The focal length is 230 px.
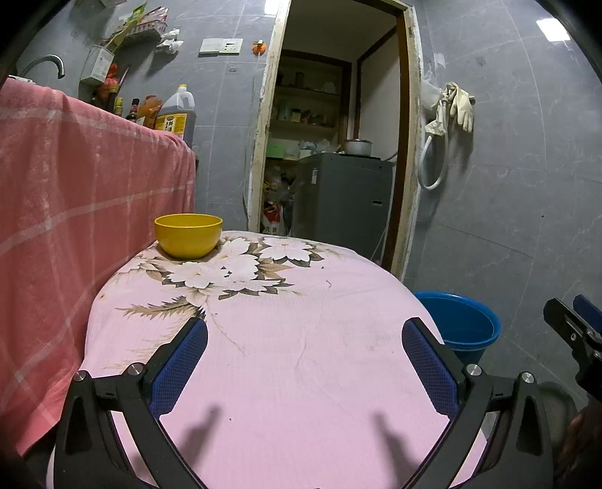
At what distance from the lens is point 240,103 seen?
0.72m

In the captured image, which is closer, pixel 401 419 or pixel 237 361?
pixel 401 419

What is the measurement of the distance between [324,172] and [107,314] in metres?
1.21

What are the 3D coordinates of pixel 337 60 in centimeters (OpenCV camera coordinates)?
(35.7, -195.8, 171.8)

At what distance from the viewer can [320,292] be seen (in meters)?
0.31

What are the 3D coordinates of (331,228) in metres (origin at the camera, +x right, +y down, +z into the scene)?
(0.171, -0.145, 1.327)

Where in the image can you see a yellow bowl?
(188, 235)

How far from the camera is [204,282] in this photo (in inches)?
11.77

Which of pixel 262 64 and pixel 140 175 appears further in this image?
pixel 262 64

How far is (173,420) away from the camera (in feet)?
0.34

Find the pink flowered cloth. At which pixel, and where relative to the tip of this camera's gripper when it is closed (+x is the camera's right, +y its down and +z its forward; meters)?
(301,339), offset (0.000, 0.046, 0.078)

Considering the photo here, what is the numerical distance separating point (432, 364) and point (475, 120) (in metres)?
1.08

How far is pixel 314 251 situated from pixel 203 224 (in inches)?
9.68

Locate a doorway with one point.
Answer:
(339, 151)

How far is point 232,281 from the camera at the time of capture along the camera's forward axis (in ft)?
1.07

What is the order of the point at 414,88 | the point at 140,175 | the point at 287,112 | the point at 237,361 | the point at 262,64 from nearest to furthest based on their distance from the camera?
the point at 237,361 < the point at 140,175 < the point at 262,64 < the point at 414,88 < the point at 287,112

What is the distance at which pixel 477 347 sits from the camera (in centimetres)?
30.9

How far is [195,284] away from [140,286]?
0.256 feet

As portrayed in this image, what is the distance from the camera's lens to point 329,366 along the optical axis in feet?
0.58

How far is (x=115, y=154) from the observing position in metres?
0.23
